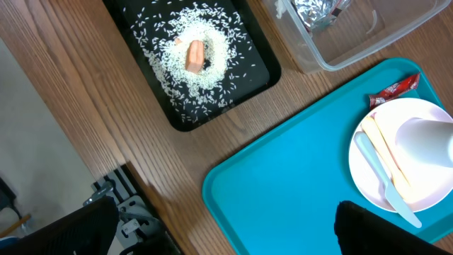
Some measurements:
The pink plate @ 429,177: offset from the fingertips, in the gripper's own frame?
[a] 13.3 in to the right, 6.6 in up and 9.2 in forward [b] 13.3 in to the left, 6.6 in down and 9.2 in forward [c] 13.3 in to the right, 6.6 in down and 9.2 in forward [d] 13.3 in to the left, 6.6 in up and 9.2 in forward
[c] 13.3 in to the right, 6.6 in down and 9.2 in forward
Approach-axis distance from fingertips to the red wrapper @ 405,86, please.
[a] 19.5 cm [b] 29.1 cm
[b] 29.1 cm
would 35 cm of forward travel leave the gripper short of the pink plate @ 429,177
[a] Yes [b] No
[b] No
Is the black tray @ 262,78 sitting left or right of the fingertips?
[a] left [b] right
[b] right
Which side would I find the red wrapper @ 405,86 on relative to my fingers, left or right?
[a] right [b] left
[a] right
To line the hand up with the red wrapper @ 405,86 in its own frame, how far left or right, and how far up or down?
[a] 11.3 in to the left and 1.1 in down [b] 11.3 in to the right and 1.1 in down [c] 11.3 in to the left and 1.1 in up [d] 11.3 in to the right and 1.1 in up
[b] 11.3 in to the right and 1.1 in down
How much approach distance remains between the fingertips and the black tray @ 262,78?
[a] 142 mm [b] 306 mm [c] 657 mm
[b] 306 mm
